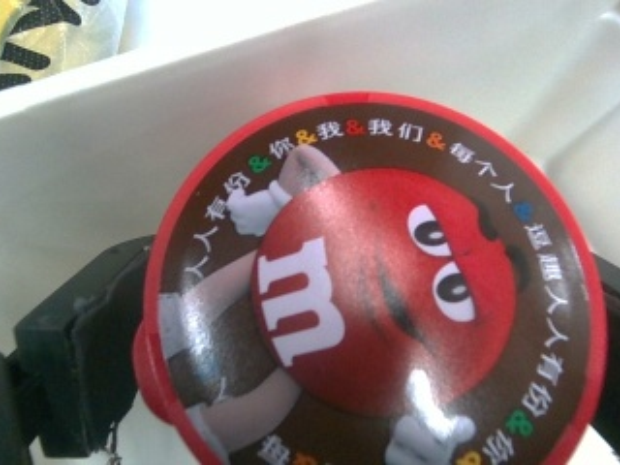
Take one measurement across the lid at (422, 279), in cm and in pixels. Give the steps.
Physical span: about 6.2 cm
Edges: (148, 279), (597, 279)
Span in pixels = 597 - 148 = 449 px
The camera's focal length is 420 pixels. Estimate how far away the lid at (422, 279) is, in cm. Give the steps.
Distance = focal length * physical span / span in pixels = 420 * 6.2 / 449 = 5.8 cm
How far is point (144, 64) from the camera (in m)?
0.065
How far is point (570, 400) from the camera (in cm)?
5.4
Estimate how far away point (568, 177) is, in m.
0.142
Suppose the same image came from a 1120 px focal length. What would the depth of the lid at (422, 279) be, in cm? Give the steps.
Distance = focal length * physical span / span in pixels = 1120 * 6.2 / 449 = 15.5 cm
